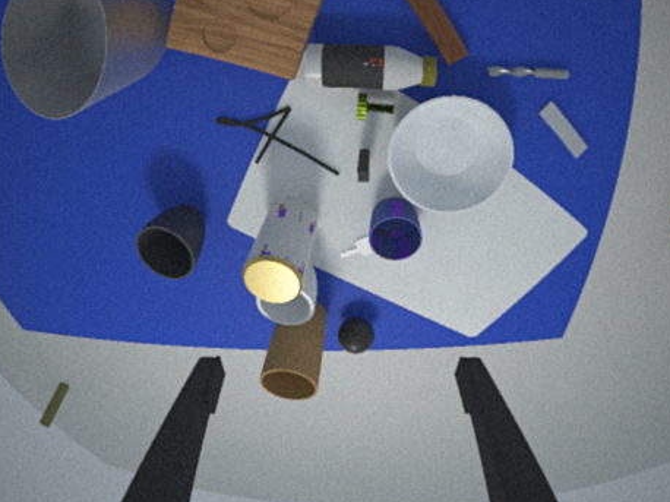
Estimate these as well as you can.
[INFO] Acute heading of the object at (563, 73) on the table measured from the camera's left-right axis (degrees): 9°
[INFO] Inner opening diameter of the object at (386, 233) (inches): 2.3 inches
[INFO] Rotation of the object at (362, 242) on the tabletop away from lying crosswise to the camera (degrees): 29°
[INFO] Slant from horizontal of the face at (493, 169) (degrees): 54°
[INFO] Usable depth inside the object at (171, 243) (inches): 2.8 inches
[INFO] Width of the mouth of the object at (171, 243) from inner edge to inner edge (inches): 3.1 inches
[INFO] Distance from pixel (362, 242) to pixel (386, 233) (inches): 1.4 inches
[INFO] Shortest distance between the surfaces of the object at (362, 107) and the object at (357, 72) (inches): 0.3 inches
